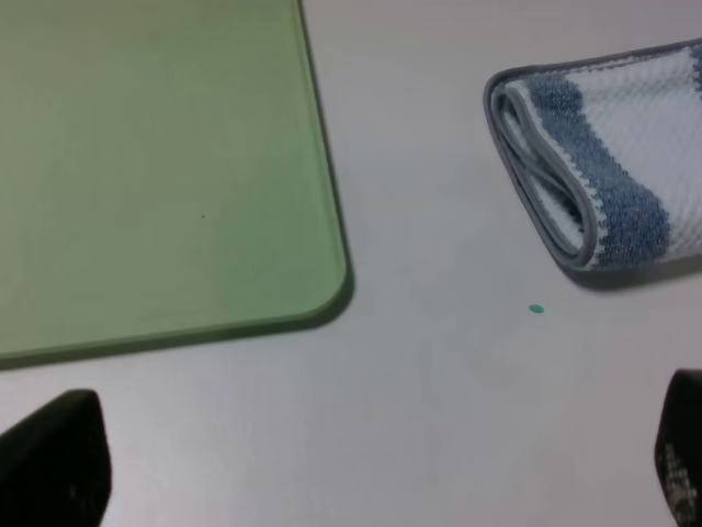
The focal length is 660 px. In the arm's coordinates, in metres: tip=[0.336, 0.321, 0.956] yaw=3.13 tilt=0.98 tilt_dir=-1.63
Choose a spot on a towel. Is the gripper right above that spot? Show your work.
Towel: pixel (598, 136)
Where the gripper would land: below the image
Offset right in the image ≈ 0.171 m
Offset up in the image ≈ 0.269 m
Image right, in the arm's axes = (cos(yaw), sin(yaw)) = (cos(3.13), sin(3.13)) = (-1.000, 0.012)
Image up, in the arm's axes = (-sin(yaw), cos(yaw)) = (-0.012, -1.000)
Move = offset right * image right + offset up * image up = 0.171 * (-1.000, 0.012) + 0.269 * (-0.012, -1.000) = (-0.174, -0.267) m
Target = tip + move = (0.336, 0.321) + (-0.174, -0.267) = (0.162, 0.054) m
Length of the move = sqrt((-0.174)^2 + (-0.267)^2) = 0.319 m
Lined up (within 0.02 m)? 0.319 >= 0.02, so no
